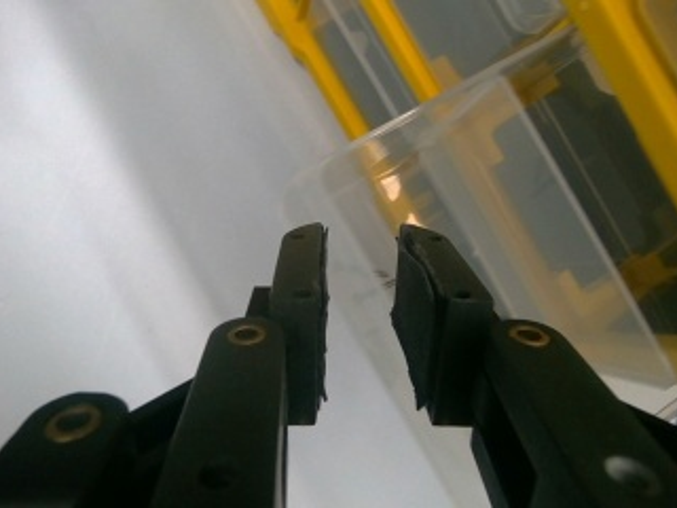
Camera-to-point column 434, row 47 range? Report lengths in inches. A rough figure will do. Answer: about 8 inches
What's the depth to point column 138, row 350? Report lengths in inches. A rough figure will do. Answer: about 12 inches
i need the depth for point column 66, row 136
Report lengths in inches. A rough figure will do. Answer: about 12 inches
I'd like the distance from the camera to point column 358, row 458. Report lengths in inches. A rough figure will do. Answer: about 13 inches
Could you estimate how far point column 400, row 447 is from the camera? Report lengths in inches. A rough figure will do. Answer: about 13 inches
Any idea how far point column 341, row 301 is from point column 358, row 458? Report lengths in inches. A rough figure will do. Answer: about 4 inches
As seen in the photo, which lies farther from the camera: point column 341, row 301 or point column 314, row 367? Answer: point column 341, row 301
